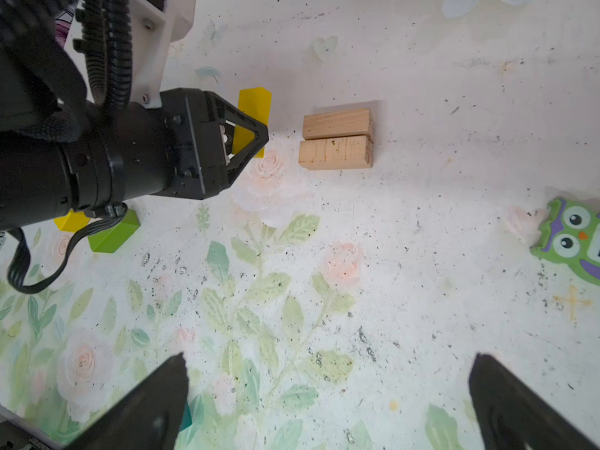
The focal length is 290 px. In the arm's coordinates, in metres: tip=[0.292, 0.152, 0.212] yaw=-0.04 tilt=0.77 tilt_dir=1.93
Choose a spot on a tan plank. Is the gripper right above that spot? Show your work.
Tan plank: pixel (347, 151)
Where the gripper would land: (401, 307)
Gap right in the picture ≈ -0.042 m
Gap up in the picture ≈ 0.145 m
Picture right, in the arm's axes = (cos(yaw), sin(yaw)) = (cos(-0.04), sin(-0.04)) = (0.999, -0.040)
Picture up, in the arm's axes = (-sin(yaw), cos(yaw)) = (0.040, 0.999)
Move = gap right × picture right + gap up × picture up = -0.042 × (0.999, -0.040) + 0.145 × (0.040, 0.999) = (-0.036, 0.147) m
Target = tip + move = (0.292, 0.152) + (-0.036, 0.147) = (0.256, 0.299) m
Distance to move = √((-0.036)² + 0.147²) = 0.151 m
Lined up (within 0.02 m)? 0.151 ≥ 0.02, so no
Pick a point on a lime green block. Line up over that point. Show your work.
Lime green block: pixel (105, 241)
Where the gripper would land: (401, 307)
Gap right in the picture ≈ -0.391 m
Gap up in the picture ≈ 0.075 m
Picture right, in the arm's axes = (cos(yaw), sin(yaw)) = (cos(-0.04), sin(-0.04)) = (0.999, -0.040)
Picture up, in the arm's axes = (-sin(yaw), cos(yaw)) = (0.040, 0.999)
Move = gap right × picture right + gap up × picture up = -0.391 × (0.999, -0.040) + 0.075 × (0.040, 0.999) = (-0.388, 0.091) m
Target = tip + move = (0.292, 0.152) + (-0.388, 0.091) = (-0.096, 0.243) m
Distance to move = √((-0.388)² + 0.091²) = 0.399 m
Already lined up (within 0.02 m)? 0.399 ≥ 0.02, so no
